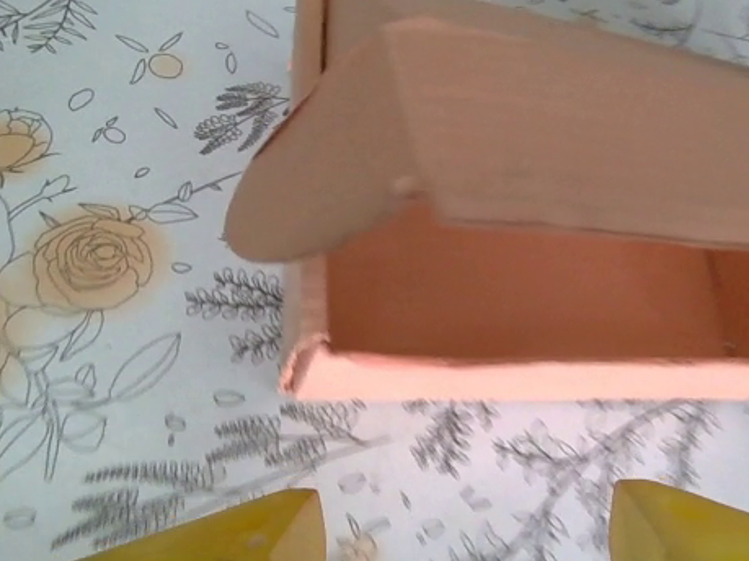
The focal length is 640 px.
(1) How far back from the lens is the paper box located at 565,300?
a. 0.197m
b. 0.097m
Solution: a. 0.197m
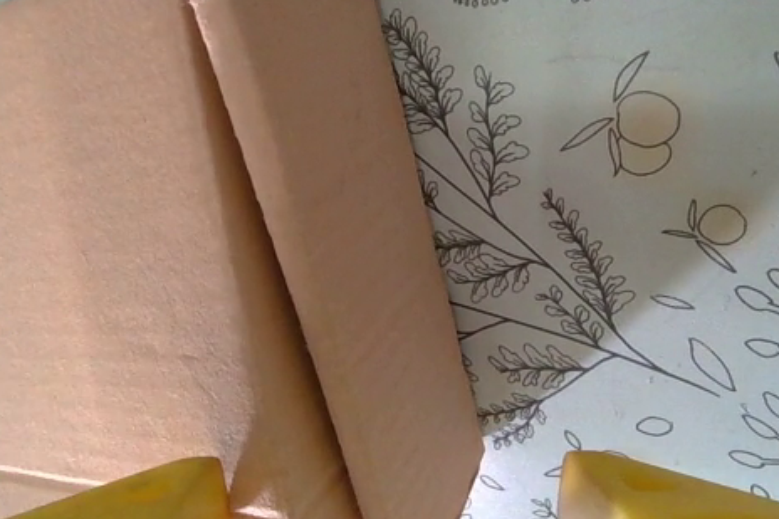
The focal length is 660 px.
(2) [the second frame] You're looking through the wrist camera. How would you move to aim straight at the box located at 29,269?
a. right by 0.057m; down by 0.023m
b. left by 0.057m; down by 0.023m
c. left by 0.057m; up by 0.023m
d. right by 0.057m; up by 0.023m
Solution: c. left by 0.057m; up by 0.023m
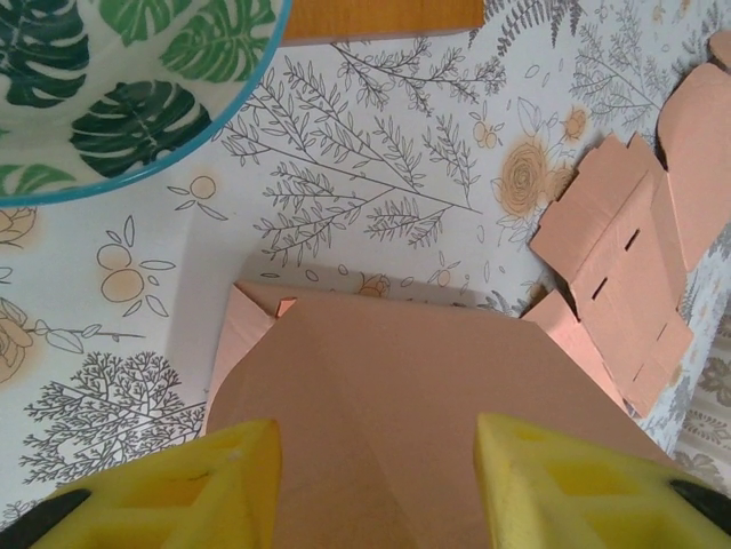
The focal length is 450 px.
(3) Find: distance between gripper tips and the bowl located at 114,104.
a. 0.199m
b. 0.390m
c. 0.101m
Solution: c. 0.101m
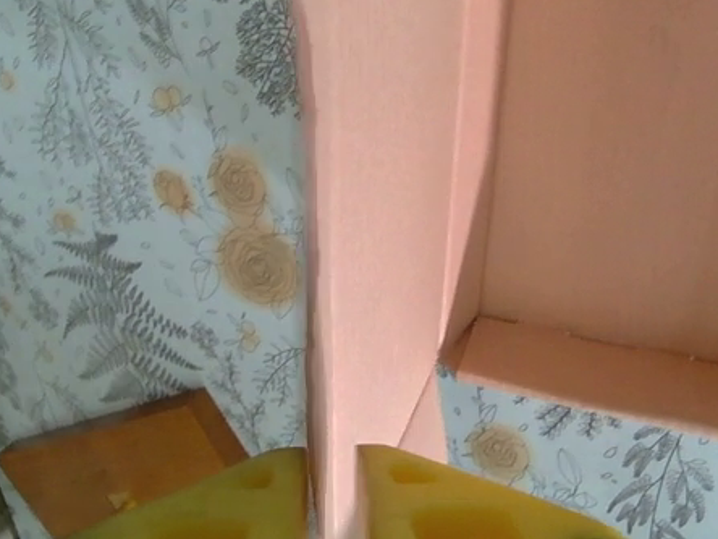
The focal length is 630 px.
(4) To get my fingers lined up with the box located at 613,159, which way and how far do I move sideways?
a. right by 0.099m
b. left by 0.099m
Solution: a. right by 0.099m
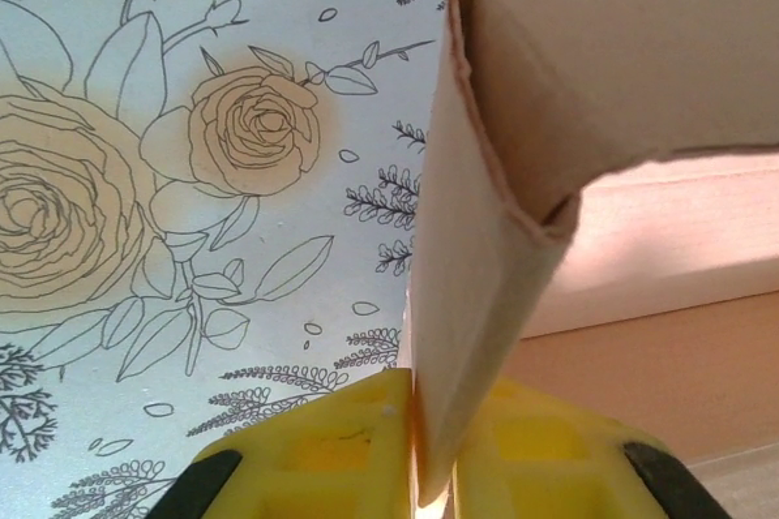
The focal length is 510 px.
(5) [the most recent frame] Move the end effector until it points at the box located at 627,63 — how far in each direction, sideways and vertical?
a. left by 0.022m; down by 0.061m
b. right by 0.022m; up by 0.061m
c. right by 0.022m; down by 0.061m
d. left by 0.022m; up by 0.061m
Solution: b. right by 0.022m; up by 0.061m
